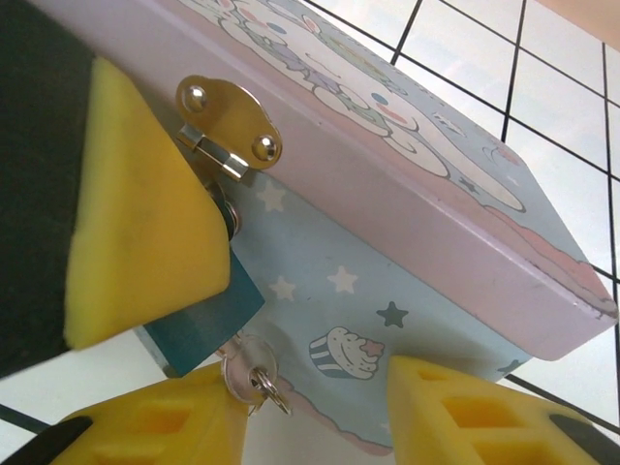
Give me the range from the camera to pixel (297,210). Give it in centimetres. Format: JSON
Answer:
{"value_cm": 8.2}
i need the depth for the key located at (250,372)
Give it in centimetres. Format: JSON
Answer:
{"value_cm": 8.0}
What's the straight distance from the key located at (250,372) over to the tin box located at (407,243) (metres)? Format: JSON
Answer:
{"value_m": 0.042}
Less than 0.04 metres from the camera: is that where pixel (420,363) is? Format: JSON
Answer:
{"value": false}
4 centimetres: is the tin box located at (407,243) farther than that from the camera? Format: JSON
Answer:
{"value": true}
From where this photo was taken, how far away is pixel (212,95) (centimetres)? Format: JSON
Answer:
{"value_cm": 6.7}
